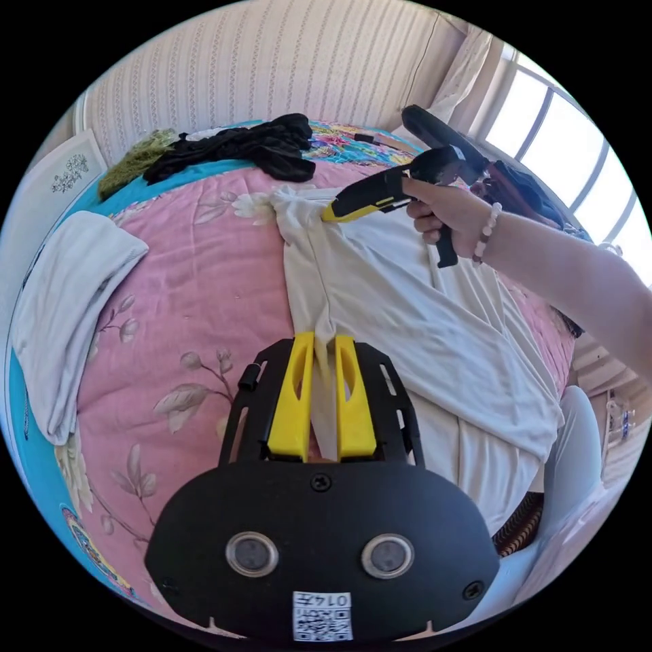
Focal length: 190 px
What's the distance from my viewpoint to the pink bedspread located at (x=189, y=285) in centimeters?

~17.8 cm

What distance separates point (x=435, y=361) from the camera in centimeters?

~19.4 cm

How far is point (x=406, y=295) located from the pink bedspread located at (x=189, y=285) in centimeters?

~25.7 cm

Find the real distance, not the image one, between point (x=308, y=182) and point (x=435, y=361). [centimeters]

~39.0 cm

How much more depth does point (x=283, y=180) have than point (x=418, y=369) in centimeters?

~12.2 cm

